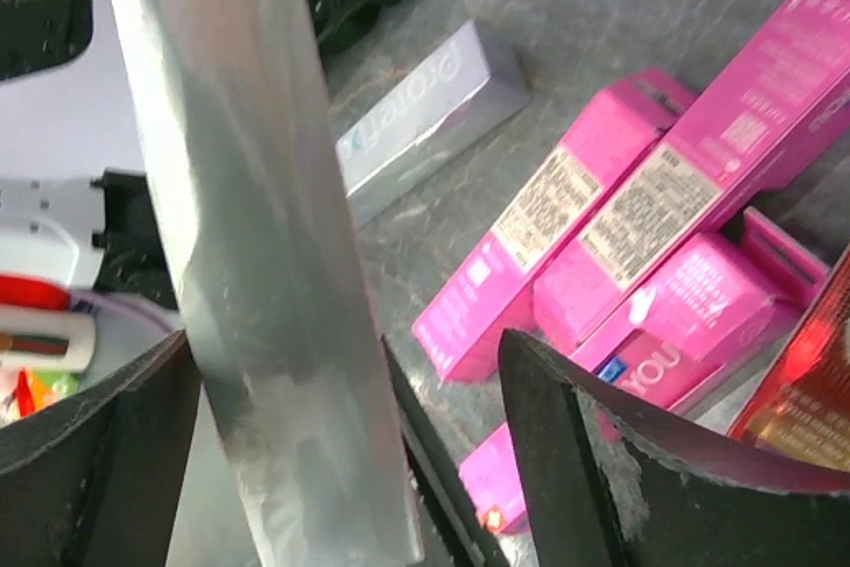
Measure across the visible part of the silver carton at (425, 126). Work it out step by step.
Physical size ≈ 5.4 cm
Endpoints: (396, 87), (449, 158)
Size in pixels = sqrt((449 - 396)^2 + (158 - 87)^2) = 89 px
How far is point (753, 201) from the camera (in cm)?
25.0
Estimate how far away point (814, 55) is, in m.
0.22
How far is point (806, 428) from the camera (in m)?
0.20
